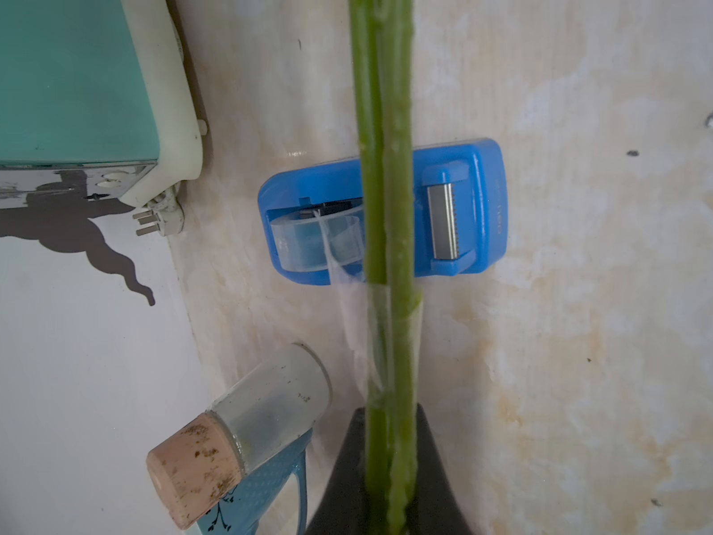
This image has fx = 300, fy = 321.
As seen in the photo, which lies farther from the camera: the point at (467, 425) or the point at (703, 166)?
[1] the point at (467, 425)
[2] the point at (703, 166)
Answer: 1
I'd like to know which is nearer the camera: the point at (40, 285) or the point at (58, 73).
[1] the point at (58, 73)
[2] the point at (40, 285)
Answer: 1
Compute the depth of the point at (295, 68) in camera coordinates.
[1] 0.183 m
[2] 0.090 m
Answer: 1
depth of the point at (606, 190)
[1] 0.053 m
[2] 0.027 m
[3] 0.103 m
Answer: 3
depth of the point at (61, 253)
[1] 0.777 m
[2] 0.371 m
Answer: 2
What's the length of the vector from the point at (58, 73) to the point at (467, 425)?
[1] 0.320 m
[2] 0.562 m
Answer: 1
How far does the point at (61, 253) sit from the point at (606, 190)?
[1] 0.772 m
[2] 1.814 m
[3] 0.503 m
[4] 1.183 m
Answer: 3
